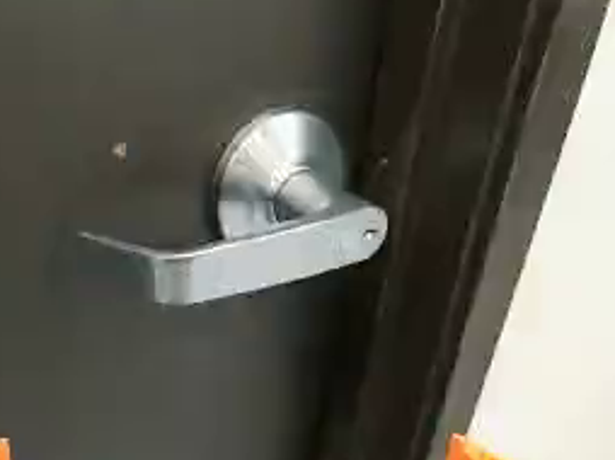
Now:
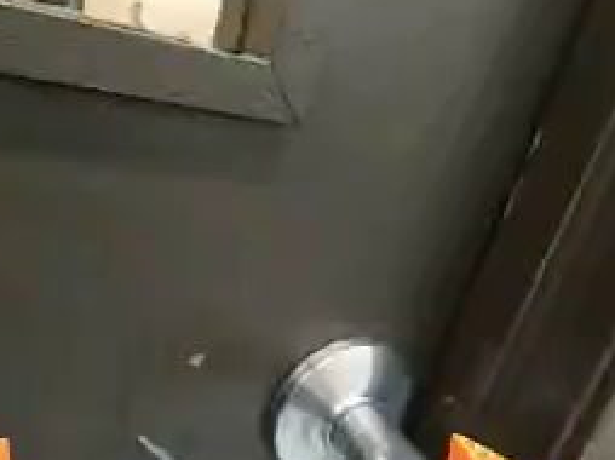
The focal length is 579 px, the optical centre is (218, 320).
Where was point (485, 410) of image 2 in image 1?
[418, 165]
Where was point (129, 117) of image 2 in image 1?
out of view
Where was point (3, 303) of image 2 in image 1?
out of view
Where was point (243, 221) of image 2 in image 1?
out of view
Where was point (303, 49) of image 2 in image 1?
out of view
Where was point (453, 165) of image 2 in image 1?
out of view
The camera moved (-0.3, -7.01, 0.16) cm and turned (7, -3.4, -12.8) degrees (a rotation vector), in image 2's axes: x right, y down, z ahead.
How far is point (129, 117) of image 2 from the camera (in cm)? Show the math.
Same point in image 1: out of view, so can't triangulate
Depth ≈ 20.9 cm
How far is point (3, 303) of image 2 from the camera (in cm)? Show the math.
Same point in image 1: out of view, so can't triangulate
Depth ≈ 22.1 cm
